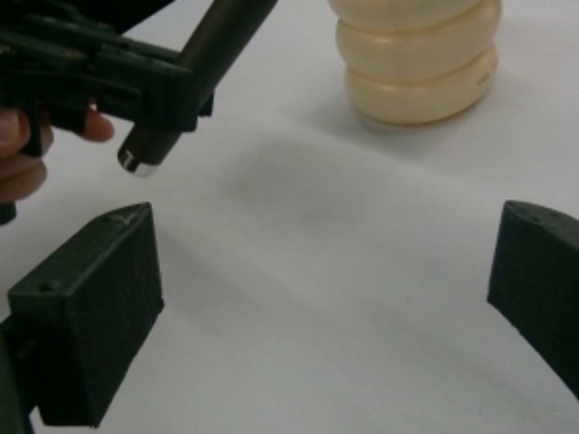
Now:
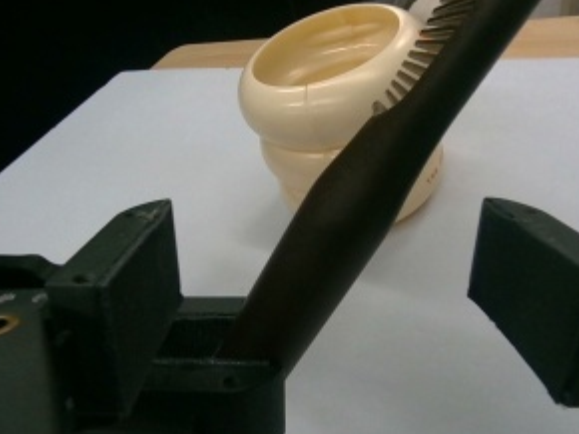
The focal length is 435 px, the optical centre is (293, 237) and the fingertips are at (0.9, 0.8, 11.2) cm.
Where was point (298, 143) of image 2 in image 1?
[367, 21]
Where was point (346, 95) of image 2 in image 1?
out of view
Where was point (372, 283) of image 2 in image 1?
[409, 161]
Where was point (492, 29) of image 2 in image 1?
out of view
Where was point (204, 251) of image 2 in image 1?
[267, 128]
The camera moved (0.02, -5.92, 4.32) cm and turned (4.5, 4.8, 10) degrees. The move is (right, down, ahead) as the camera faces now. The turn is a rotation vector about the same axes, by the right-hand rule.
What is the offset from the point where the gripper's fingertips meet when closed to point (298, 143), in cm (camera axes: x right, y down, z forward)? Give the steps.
In image 1: (367, 21)
Lens distortion: small
Corrected for the turn = (367, 21) rotated by (-4.5, -4.8, -10) degrees = (294, 57)
Parallax in y = 57 − 143 = -86 px
Pixels from centre = 57 − 237 = -180 px
Depth = (focal length × move down − pixels from centre × move ahead) ÷ parallax = (435 × (-5.92) − (-180) × 4.32) ÷ (-86) = (-2575.2 − (-777.6)) ÷ (-86) = -1797.6 ÷ (-86) = 20.9 cm
Right of the camera = (x − centre x) × depth ÷ focal length = (298 − 293) × 20.9 ÷ 435 = 0.2 cm
Down from the camera = (y − centre y) × depth ÷ focal length = (143 − 237) × 20.9 ÷ 435 = -4.5 cm
Offset = (right, down, depth) − fingertips = (0.2, -4.5, 20.9) − (0.9, 0.8, 11.2) = (-0.7, -5.3, 9.7) cm
Between the fingers? no
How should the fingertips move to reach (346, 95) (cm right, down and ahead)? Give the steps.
In image 1: out of view, so can't triangulate
Depth by eye ≈ 19.1 cm
Right of the camera = (x − centre x) × depth ÷ focal length = (346 − 293) × 19.1 ÷ 435 = 2.3 cm
Down from the camera = (y − centre y) × depth ÷ focal length = (95 − 237) × 19.1 ÷ 435 = -6.2 cm
Offset = (right, down, depth) − fingertips = (2.3, -6.2, 19.1) − (0.9, 0.8, 11.2) = (1.4, -7.0, 7.9) cm
Between the fingers? no
